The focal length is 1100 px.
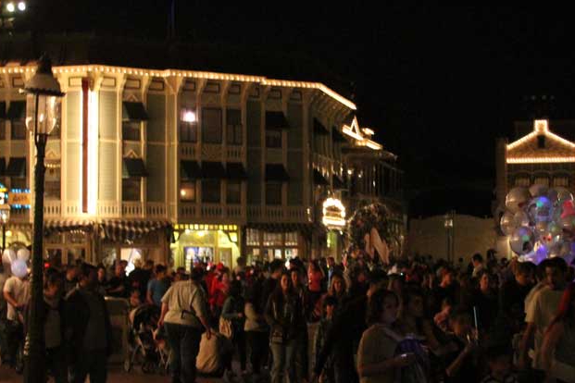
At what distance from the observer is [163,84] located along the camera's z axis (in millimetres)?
45773

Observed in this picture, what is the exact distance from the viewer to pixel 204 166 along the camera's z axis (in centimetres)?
4574

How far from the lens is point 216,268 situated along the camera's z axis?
2346cm

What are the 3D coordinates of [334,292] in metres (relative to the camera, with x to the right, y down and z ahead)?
(0.67, 1.44, 15.60)

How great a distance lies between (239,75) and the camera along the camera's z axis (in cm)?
4617

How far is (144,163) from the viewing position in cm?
4518

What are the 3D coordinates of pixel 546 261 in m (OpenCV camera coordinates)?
(2.47, 0.67, 10.43)

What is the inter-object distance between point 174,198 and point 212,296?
2468 cm

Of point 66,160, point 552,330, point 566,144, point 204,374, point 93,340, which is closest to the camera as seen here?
point 552,330

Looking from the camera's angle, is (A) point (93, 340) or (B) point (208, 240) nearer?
(A) point (93, 340)

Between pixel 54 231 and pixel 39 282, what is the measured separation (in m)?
33.2

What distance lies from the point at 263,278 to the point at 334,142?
36891 mm

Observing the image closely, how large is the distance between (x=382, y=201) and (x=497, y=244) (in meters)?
9.23

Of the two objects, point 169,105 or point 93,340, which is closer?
point 93,340

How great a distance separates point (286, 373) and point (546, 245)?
9536 mm

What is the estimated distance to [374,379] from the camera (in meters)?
7.99

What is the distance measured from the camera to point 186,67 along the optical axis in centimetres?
4563

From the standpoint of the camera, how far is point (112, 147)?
4471 centimetres

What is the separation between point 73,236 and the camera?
44668mm

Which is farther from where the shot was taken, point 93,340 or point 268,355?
point 268,355

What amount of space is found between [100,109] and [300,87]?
8927 mm

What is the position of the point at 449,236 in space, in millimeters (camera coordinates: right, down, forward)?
(6212, 1721, 41976)

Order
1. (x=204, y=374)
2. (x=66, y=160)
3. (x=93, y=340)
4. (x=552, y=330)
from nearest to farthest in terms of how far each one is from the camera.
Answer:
(x=552, y=330), (x=93, y=340), (x=204, y=374), (x=66, y=160)
